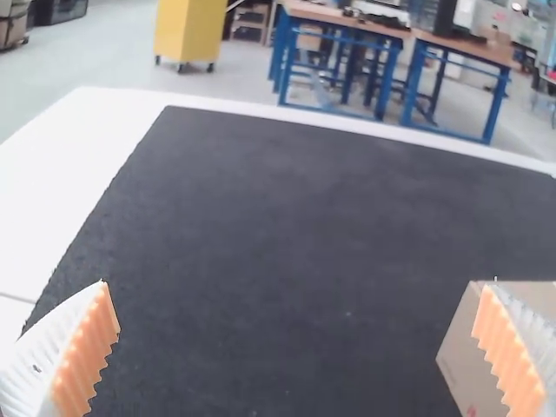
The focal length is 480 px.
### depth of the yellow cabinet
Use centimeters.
approx. 428.2 cm

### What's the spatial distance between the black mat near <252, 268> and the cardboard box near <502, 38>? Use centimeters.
approx. 367.7 cm

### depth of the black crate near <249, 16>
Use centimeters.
approx. 605.2 cm

